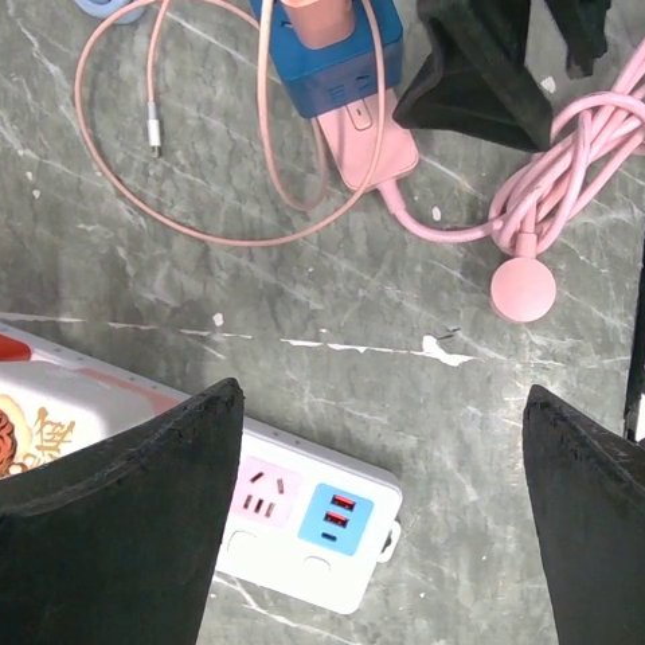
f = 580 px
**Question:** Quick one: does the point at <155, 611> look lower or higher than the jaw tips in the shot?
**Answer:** The point at <155, 611> is lower in the shot.

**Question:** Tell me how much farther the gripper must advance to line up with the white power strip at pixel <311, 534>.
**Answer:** Around 0.031 m to go.

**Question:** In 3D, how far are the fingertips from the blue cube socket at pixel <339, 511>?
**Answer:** approx 0.191 m

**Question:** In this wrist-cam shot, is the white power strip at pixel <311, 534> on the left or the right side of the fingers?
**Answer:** Left, no doubt.

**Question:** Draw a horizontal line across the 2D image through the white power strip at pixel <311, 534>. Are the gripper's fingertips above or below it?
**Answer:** In the 2D image, the gripper's fingertips are above the white power strip at pixel <311, 534>.

